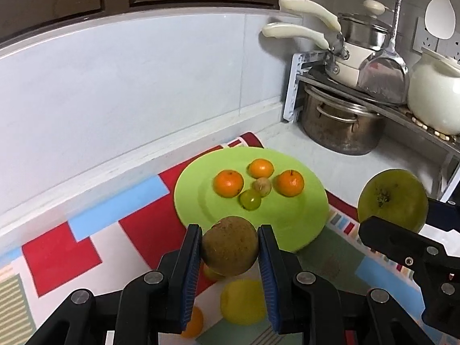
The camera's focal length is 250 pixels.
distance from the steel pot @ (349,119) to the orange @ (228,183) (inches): 10
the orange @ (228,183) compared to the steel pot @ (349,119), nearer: orange
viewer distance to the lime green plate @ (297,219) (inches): 13
